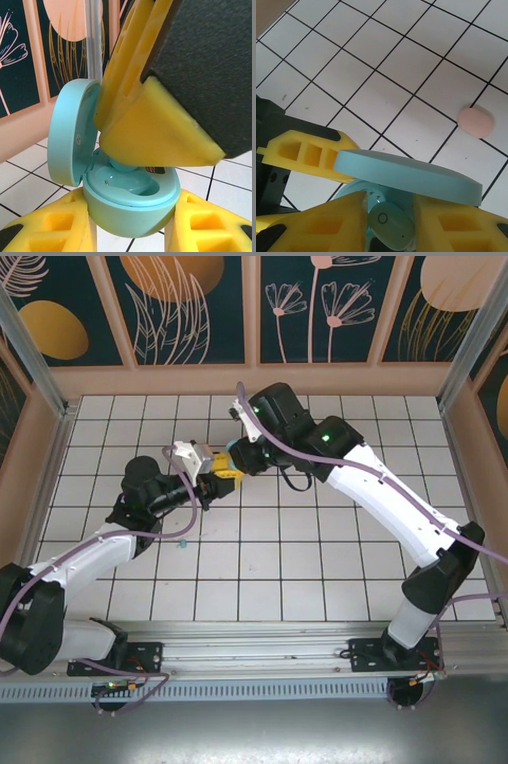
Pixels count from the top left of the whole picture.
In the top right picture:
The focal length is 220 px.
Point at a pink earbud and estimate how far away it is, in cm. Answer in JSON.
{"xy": [475, 122], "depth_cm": 37.1}
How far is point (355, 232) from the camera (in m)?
0.064
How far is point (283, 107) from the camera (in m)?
0.465
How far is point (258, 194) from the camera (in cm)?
13.6
